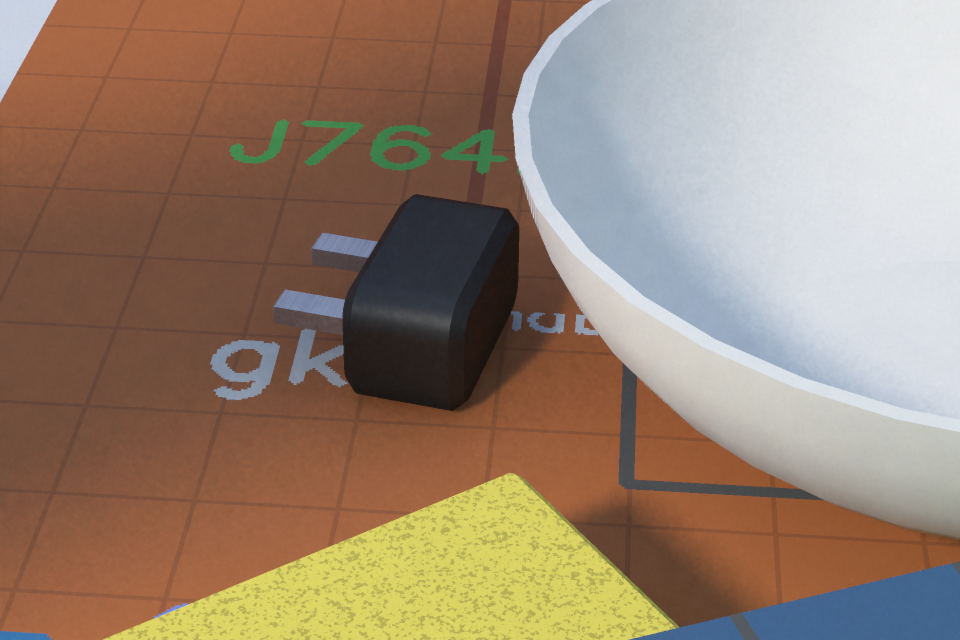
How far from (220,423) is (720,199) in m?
0.118

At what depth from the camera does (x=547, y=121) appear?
0.397 metres

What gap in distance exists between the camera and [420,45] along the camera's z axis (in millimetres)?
528

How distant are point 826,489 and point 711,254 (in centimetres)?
10.1

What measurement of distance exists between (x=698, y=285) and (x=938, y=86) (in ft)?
0.271

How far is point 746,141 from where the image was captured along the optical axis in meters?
0.446

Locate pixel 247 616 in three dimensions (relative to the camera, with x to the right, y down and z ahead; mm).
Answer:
(-35, 45, 310)

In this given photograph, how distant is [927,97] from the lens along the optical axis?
0.458 meters

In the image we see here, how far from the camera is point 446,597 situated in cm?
31.4

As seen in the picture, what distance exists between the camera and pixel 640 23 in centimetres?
43.1

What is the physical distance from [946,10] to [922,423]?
0.581ft

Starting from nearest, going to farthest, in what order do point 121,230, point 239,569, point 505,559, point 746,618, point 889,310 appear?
1. point 746,618
2. point 505,559
3. point 239,569
4. point 889,310
5. point 121,230

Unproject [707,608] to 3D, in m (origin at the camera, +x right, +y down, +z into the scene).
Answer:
(0.039, 0.050, 0.356)

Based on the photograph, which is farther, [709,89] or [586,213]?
[709,89]

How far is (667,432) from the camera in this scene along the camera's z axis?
397 mm

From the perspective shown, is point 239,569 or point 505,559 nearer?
point 505,559

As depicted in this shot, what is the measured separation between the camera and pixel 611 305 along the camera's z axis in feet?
1.116
